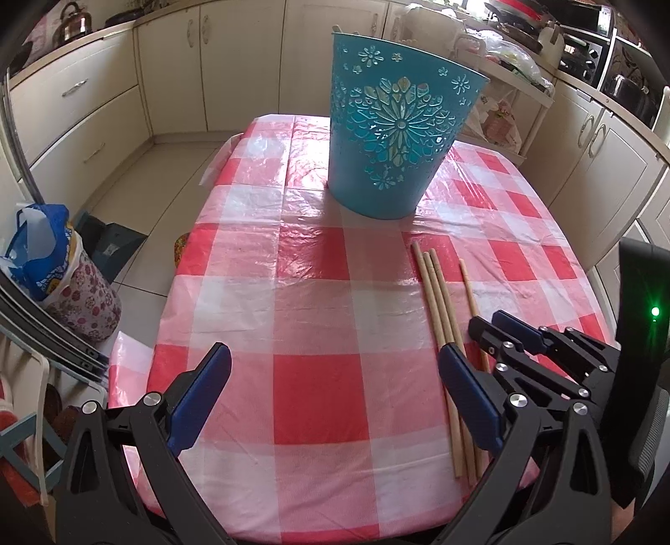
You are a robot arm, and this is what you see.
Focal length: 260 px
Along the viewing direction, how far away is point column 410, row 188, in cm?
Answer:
Around 21.3 cm.
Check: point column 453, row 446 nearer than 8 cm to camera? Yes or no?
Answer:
no
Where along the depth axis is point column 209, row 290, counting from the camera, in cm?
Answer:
Roughly 17.1 cm from the viewpoint.
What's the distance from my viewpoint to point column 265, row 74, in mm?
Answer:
That's 796 mm.
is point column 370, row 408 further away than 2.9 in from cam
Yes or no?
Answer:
yes
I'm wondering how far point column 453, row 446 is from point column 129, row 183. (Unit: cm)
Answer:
Close to 136.4 cm.
